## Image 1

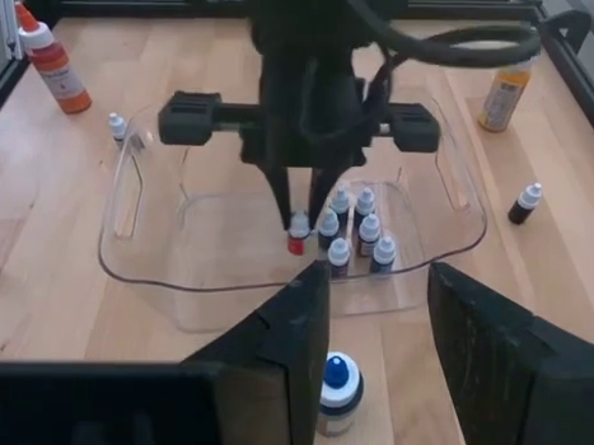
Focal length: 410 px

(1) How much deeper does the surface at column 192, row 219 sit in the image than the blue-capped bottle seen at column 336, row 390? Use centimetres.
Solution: 18.7 centimeters
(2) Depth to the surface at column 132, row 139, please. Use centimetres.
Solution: 46.8 centimeters
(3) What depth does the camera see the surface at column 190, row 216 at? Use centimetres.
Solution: 41.5 centimeters
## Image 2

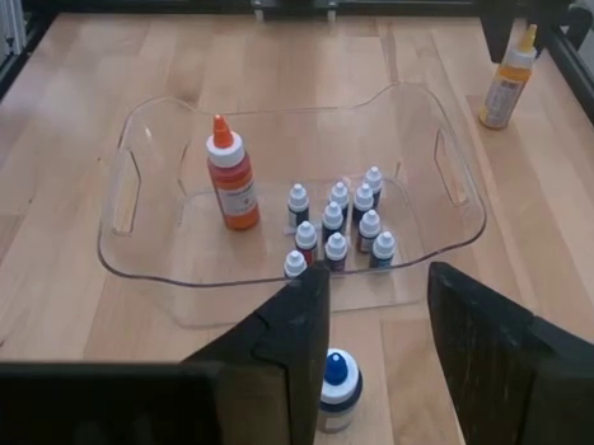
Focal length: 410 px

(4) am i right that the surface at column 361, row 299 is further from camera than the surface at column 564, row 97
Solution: no
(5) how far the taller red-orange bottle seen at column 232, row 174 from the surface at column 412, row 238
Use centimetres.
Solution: 17.8 centimeters
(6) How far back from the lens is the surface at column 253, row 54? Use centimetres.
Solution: 58.2 centimeters
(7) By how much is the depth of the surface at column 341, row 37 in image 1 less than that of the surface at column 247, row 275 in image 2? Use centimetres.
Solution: 14.6 centimeters
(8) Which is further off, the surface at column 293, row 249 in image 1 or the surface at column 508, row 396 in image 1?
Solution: the surface at column 293, row 249 in image 1
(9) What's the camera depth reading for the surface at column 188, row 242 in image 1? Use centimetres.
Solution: 39.7 centimeters
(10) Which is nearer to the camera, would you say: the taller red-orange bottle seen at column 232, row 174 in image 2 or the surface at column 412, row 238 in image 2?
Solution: the taller red-orange bottle seen at column 232, row 174 in image 2
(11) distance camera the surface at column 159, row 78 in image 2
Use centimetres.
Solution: 55.2 centimeters
